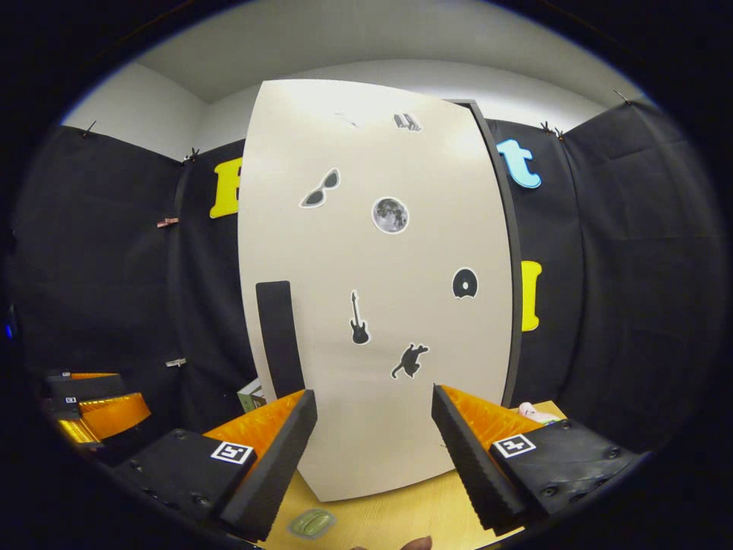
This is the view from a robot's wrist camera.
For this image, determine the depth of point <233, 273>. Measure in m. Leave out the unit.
0.683
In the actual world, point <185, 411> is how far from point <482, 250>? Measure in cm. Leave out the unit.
106.1
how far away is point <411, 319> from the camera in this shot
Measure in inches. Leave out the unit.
10.8
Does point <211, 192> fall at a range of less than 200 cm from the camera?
yep
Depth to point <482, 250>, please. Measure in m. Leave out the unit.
0.307
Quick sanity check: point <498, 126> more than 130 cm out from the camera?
nope
